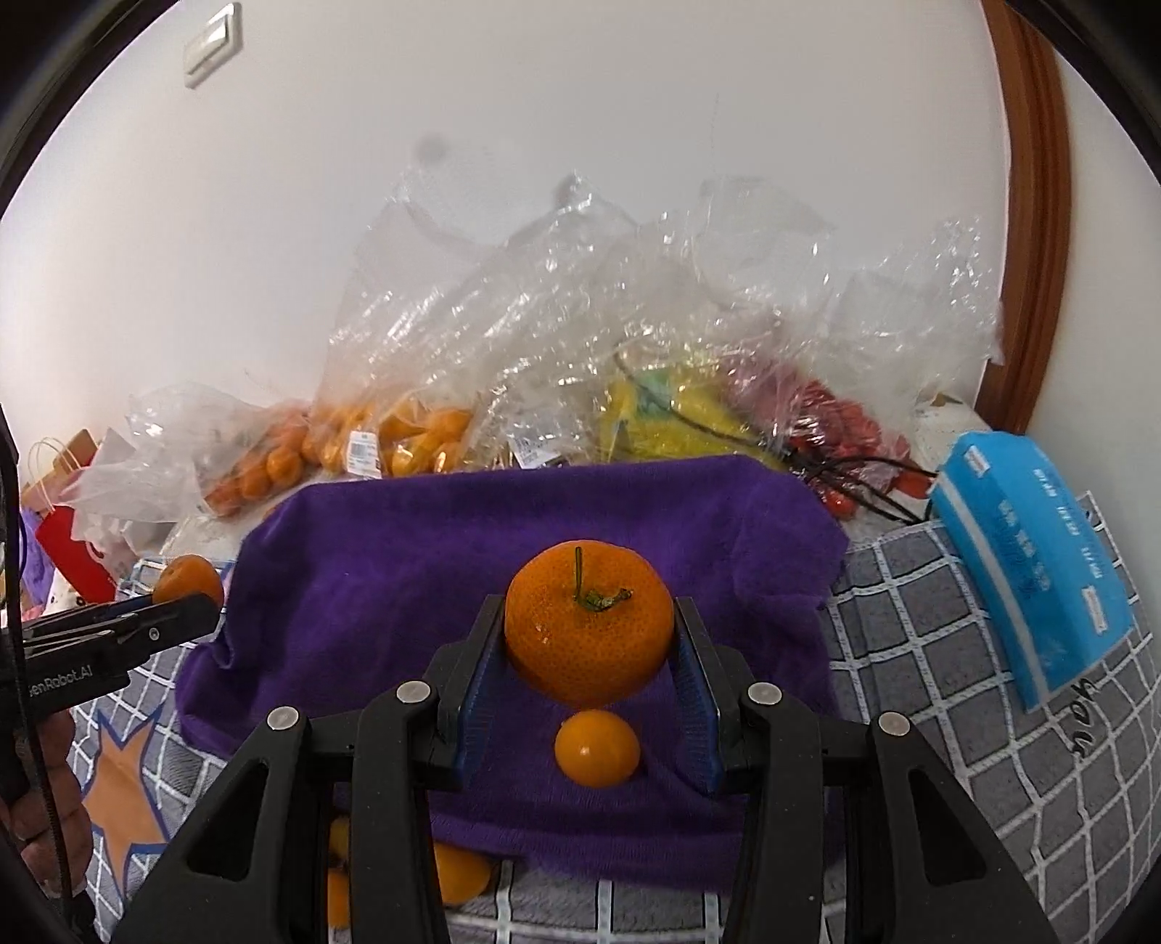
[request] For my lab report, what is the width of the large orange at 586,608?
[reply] ~3.9 centimetres
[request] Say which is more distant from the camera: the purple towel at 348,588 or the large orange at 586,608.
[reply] the purple towel
